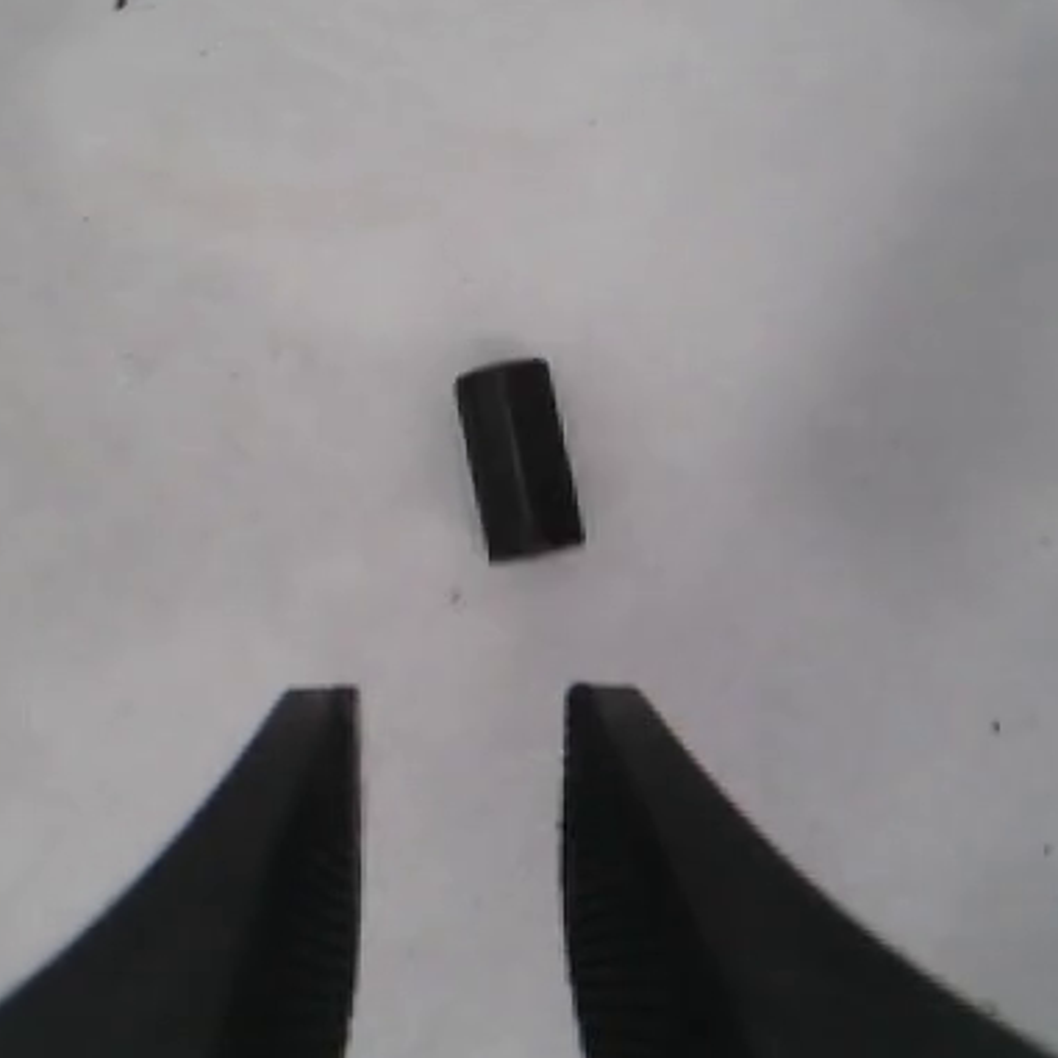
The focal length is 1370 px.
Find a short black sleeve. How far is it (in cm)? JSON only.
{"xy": [520, 456], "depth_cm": 23.7}
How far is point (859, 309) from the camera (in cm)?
25.6
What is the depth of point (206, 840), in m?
0.089
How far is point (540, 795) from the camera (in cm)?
23.9
